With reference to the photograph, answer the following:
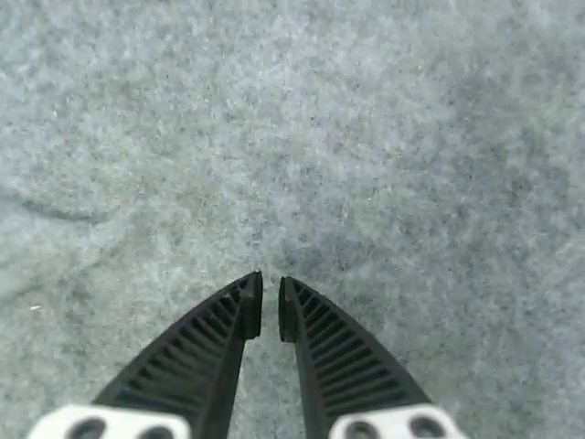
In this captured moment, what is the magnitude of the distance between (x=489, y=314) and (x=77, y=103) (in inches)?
6.36

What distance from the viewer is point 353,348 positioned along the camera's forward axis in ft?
0.323

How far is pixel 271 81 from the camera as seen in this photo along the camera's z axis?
0.149m

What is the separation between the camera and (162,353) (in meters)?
0.094

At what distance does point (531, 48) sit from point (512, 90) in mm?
18

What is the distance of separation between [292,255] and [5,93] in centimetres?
12.0

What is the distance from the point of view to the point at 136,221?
0.467 ft

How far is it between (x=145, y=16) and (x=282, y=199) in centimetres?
8.7

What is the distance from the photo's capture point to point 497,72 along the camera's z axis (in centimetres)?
14.7

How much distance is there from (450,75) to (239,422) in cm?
14.0

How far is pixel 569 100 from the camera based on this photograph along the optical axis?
0.145m

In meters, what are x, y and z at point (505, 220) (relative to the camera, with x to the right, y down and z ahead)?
(0.070, 0.000, 0.142)

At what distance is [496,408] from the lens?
0.135 metres

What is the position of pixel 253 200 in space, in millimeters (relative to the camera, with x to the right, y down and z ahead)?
(-17, -7, 143)

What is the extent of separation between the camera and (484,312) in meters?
0.138

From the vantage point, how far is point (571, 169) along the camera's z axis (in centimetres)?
14.1

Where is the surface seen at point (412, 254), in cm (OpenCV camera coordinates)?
(3.8, 1.2, 14.0)

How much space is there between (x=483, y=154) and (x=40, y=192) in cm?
15.4
